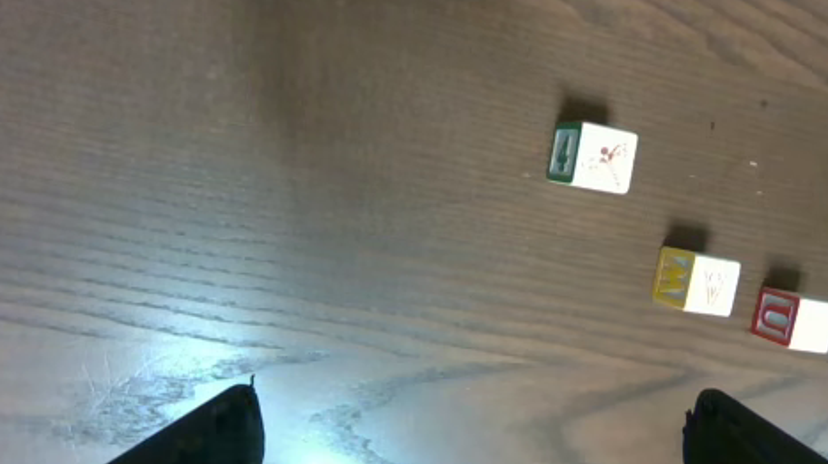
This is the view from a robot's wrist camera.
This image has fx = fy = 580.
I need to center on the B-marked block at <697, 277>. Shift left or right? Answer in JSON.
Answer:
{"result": "right"}
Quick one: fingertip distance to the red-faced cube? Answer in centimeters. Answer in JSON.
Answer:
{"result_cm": 29.0}
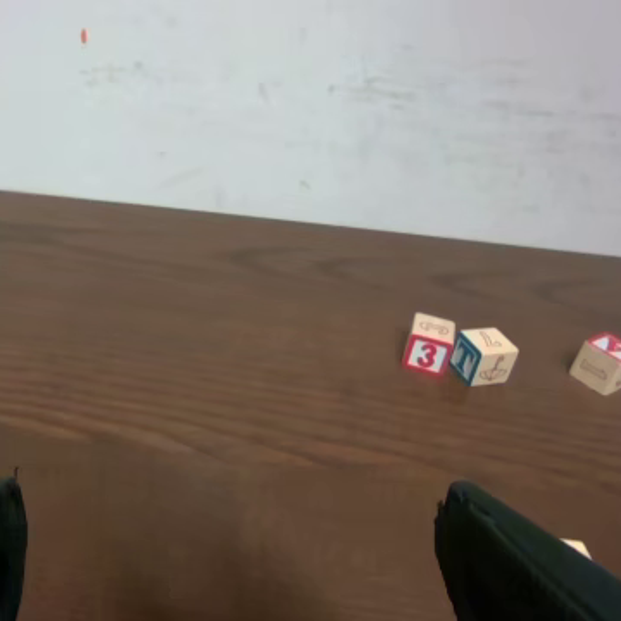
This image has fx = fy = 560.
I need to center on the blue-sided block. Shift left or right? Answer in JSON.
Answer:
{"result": "right"}
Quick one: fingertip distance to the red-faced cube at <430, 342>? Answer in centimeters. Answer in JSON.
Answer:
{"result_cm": 32.1}
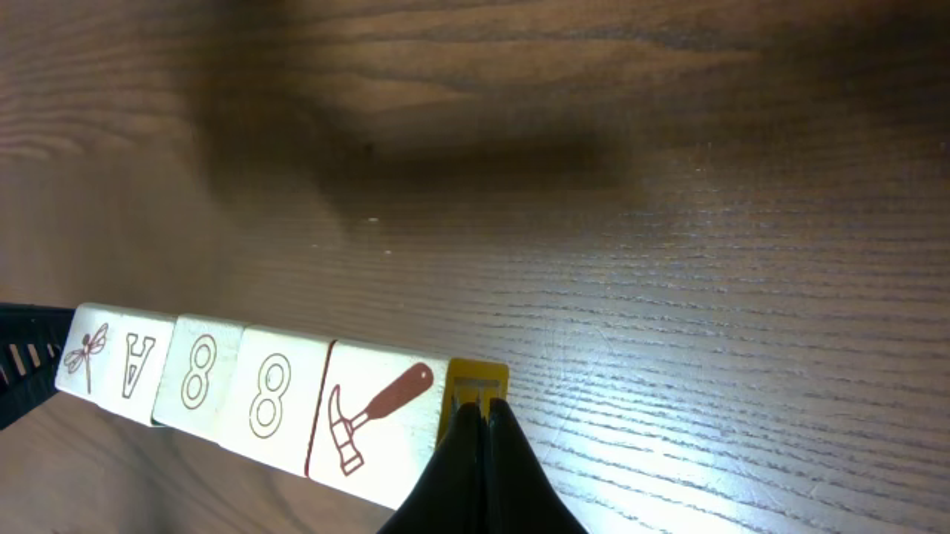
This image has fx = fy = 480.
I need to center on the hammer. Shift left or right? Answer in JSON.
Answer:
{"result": "left"}
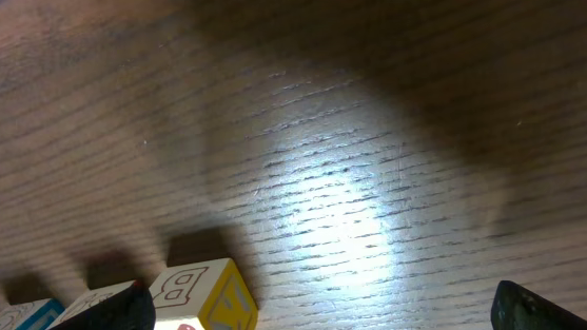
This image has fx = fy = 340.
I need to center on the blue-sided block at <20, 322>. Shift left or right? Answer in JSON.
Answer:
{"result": "left"}
